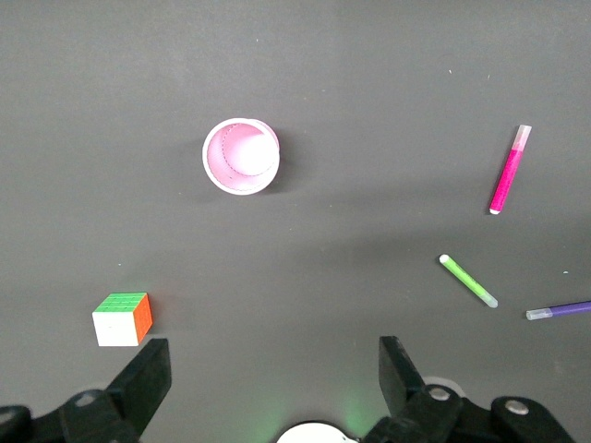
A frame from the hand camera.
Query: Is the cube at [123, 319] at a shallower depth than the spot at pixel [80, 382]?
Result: Yes.
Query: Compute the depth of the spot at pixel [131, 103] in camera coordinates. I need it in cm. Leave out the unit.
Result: 49.3
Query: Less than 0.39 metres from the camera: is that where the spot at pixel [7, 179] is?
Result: No.
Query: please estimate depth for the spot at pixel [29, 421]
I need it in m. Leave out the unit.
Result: 0.100
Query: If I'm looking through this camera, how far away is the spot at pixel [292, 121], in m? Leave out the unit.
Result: 0.503
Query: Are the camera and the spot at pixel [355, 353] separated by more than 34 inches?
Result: No.
